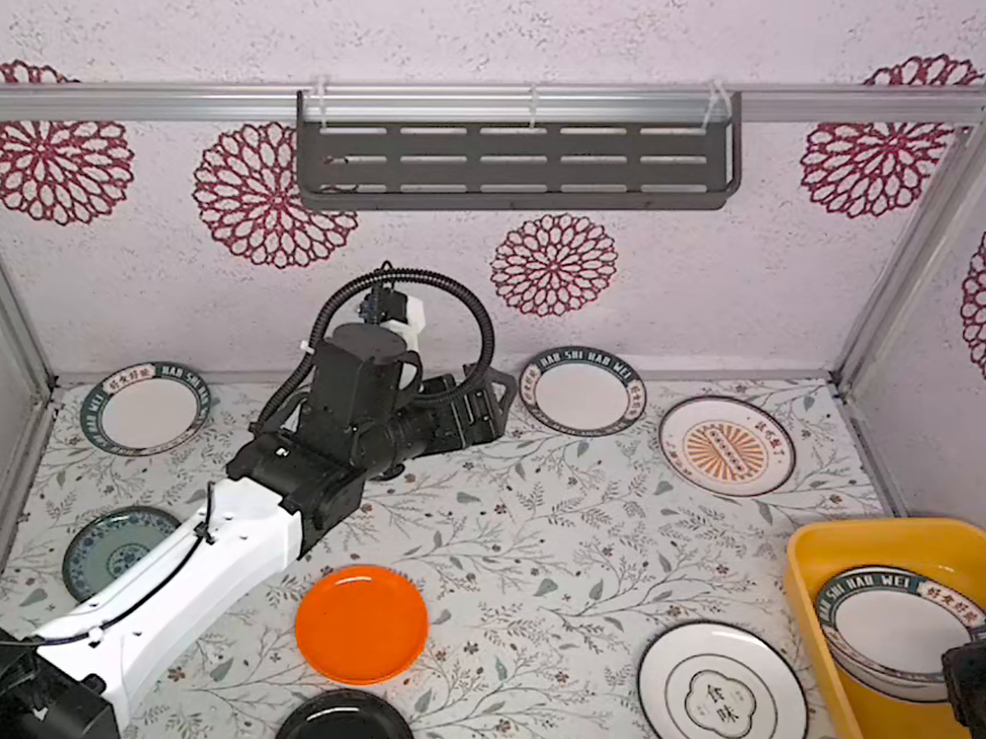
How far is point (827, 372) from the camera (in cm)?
128.3
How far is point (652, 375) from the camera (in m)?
1.25
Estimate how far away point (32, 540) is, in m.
1.07
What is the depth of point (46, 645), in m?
0.47
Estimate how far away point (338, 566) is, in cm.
104.1
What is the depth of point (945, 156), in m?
1.03
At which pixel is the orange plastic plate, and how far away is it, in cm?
(359, 624), 98.9 cm
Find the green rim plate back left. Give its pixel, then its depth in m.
(133, 410), 1.206 m
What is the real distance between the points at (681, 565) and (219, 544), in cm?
68.5
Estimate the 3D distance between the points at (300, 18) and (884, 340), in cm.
89.6
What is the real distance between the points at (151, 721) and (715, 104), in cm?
91.3
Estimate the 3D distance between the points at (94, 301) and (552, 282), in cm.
63.5
